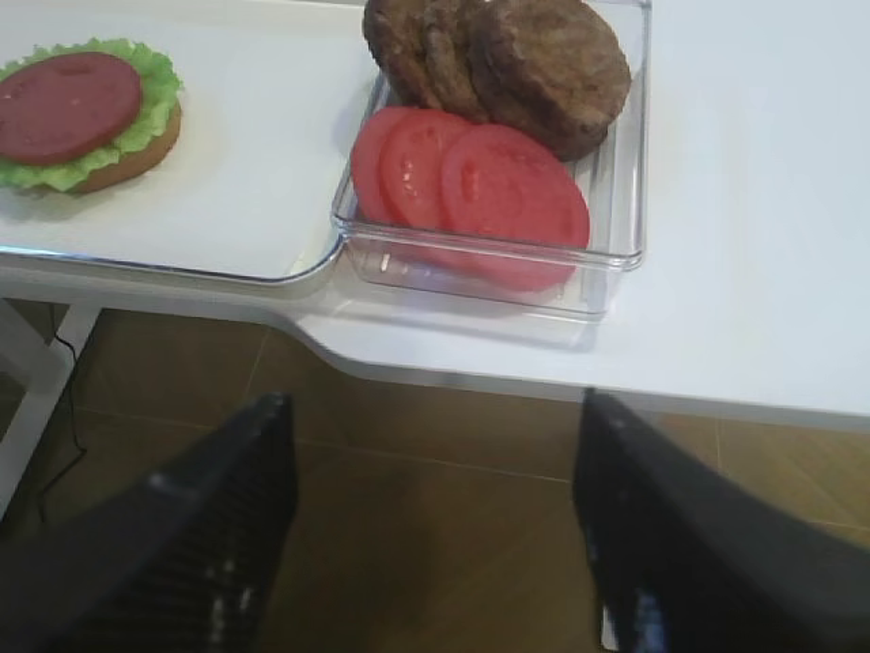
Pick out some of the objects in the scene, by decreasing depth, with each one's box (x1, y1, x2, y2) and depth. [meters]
white tray: [0, 0, 377, 283]; 0.393 m
green lettuce leaf: [0, 38, 181, 192]; 0.366 m
brown burger bun: [69, 103, 182, 195]; 0.347 m
clear plastic container: [333, 0, 651, 321]; 0.347 m
brown meat patty: [472, 0, 631, 159]; 0.335 m
brown meat patty: [423, 0, 489, 122]; 0.334 m
brown meat patty: [363, 0, 442, 109]; 0.325 m
red tomato slice: [440, 125, 590, 291]; 0.310 m
red tomato slice: [381, 110, 472, 230]; 0.298 m
red tomato slice: [351, 106, 412, 223]; 0.296 m

